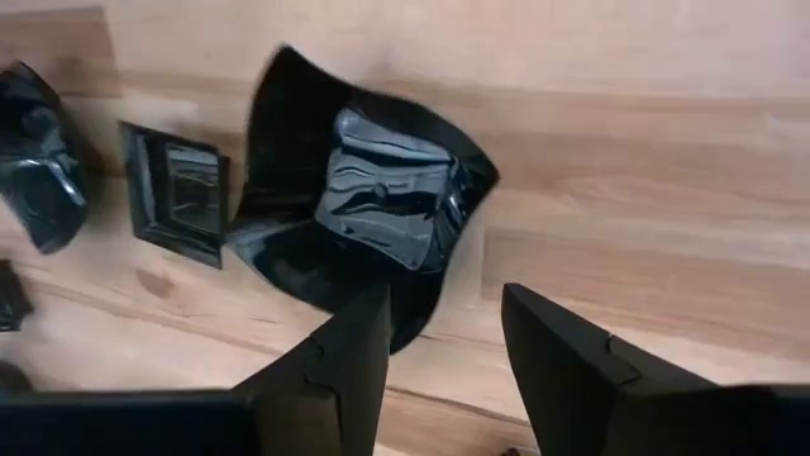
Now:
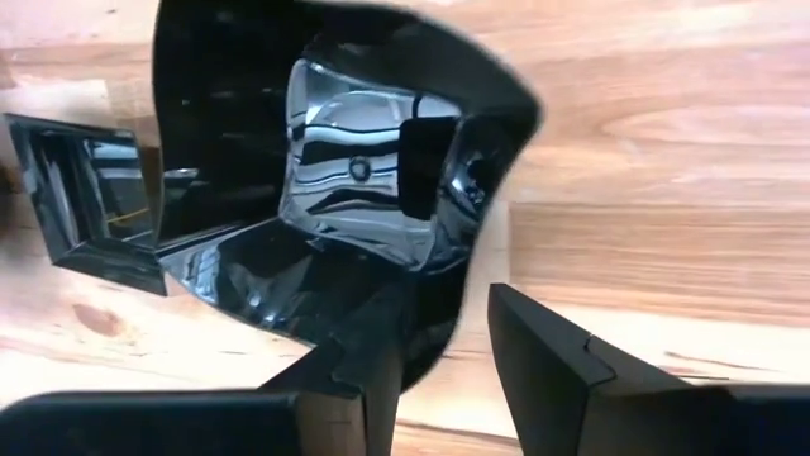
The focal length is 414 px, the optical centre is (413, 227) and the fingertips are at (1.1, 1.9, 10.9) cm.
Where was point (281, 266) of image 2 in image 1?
[314, 257]
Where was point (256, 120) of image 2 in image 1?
[311, 151]
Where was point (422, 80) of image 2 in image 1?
[428, 136]
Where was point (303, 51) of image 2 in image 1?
[347, 102]
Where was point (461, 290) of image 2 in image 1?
[440, 287]
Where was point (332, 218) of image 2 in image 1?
[355, 224]
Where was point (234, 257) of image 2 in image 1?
[282, 246]
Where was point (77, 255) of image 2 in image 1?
[154, 231]
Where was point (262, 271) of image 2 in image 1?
[303, 257]
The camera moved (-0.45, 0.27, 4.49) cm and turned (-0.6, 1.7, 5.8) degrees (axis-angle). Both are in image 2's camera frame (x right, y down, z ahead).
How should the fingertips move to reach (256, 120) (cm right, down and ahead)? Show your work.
Match in image 1: (311, 151)
Lens distortion: small
With the camera's turn undone = (311, 151) rotated by (0.6, -1.7, -5.8) degrees = (290, 157)
Parallax in y = 157 - 120 = 37 px
Pixels from centre = 157 - 227 = -70 px
Depth = (focal length * move down - pixels from centre * move ahead) / parallax = (414 * 0.27 - (-70) * 4.49) / 37 = (111.78 - (-314.3)) / 37 = 426.08 / 37 = 11.5 cm
Right of the camera = (x - centre x) * depth / focal length = (256 - 413) * 11.5 / 414 = -4.4 cm
Down from the camera = (y - centre y) * depth / focal length = (120 - 227) * 11.5 / 414 = -3.0 cm
Offset = (right, down, depth) - fingertips = (-4.4, -3.0, 11.5) - (1.1, 1.9, 10.9) = (-5.5, -4.9, 0.6) cm
Between the fingers? no
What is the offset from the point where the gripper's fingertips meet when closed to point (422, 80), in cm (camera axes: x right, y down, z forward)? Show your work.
Match in image 1: (428, 136)
Lens distortion: small
With the camera's turn undone = (428, 136) rotated by (0.6, -1.7, -5.8) degrees = (406, 131)
Parallax in y = 131 - 80 = 51 px
Pixels from centre = 131 - 227 = -96 px
Depth = (focal length * move down - pixels from centre * move ahead) / parallax = (414 * 0.27 - (-96) * 4.49) / 51 = (111.78 - (-431.04)) / 51 = 542.82 / 51 = 10.6 cm
Right of the camera = (x - centre x) * depth / focal length = (422 - 413) * 10.6 / 414 = 0.2 cm
Down from the camera = (y - centre y) * depth / focal length = (80 - 227) * 10.6 / 414 = -3.8 cm
Offset = (right, down, depth) - fingertips = (0.2, -3.8, 10.6) - (1.1, 1.9, 10.9) = (-0.9, -5.7, -0.3) cm
Between the fingers? no
